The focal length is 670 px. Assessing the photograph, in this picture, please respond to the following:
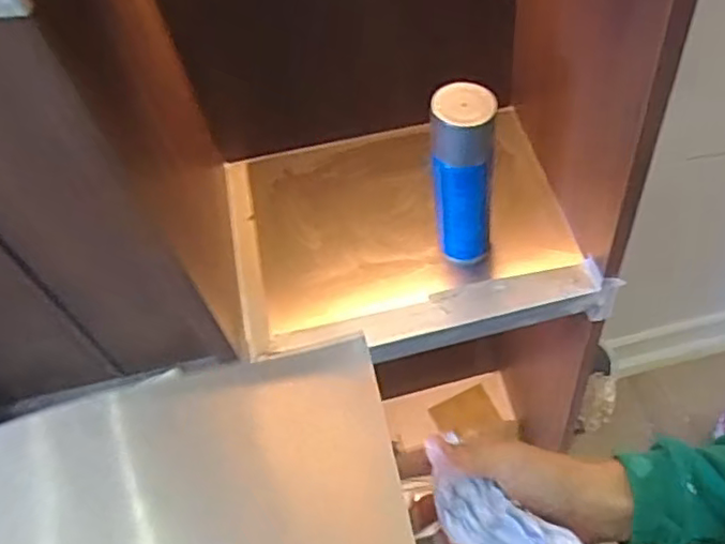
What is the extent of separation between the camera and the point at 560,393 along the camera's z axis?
143.8 centimetres

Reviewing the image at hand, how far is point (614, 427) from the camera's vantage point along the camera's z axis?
1.480 meters

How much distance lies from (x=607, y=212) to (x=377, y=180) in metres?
0.297

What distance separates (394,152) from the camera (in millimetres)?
889

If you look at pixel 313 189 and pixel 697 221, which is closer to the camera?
pixel 313 189

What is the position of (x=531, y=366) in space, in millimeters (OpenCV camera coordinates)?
(388, 215, 1457)

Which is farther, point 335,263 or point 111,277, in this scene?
point 111,277

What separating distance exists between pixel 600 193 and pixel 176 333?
771 mm

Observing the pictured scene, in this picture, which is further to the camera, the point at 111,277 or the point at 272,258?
the point at 111,277

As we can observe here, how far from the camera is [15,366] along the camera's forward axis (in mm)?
1167

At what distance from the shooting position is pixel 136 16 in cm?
67.4

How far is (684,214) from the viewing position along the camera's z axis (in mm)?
1263

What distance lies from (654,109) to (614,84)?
0.061 meters

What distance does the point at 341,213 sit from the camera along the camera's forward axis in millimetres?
851

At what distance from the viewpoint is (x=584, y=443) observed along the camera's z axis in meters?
1.449

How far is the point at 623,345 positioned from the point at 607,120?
38.39 inches

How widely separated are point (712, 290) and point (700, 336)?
0.144 meters

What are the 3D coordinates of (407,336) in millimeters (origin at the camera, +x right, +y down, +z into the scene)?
(54, 73, 736)

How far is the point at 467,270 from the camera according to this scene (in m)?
0.787

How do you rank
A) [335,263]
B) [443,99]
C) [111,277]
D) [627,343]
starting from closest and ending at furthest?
[443,99], [335,263], [111,277], [627,343]

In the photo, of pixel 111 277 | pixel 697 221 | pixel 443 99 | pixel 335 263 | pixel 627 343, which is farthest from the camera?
pixel 627 343

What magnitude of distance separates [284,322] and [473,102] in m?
0.311

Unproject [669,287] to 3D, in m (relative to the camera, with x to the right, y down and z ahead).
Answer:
(0.700, 0.035, 1.423)
